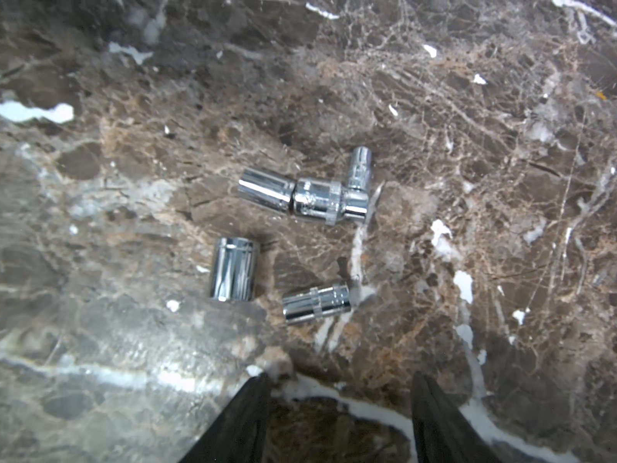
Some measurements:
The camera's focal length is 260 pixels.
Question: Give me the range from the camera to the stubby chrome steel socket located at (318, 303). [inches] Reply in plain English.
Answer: The distance from the camera to the stubby chrome steel socket located at (318, 303) is 4.1 in.

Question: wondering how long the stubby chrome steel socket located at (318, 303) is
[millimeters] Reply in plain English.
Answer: Measured along its longest side, the stubby chrome steel socket located at (318, 303) is about 27 mm.

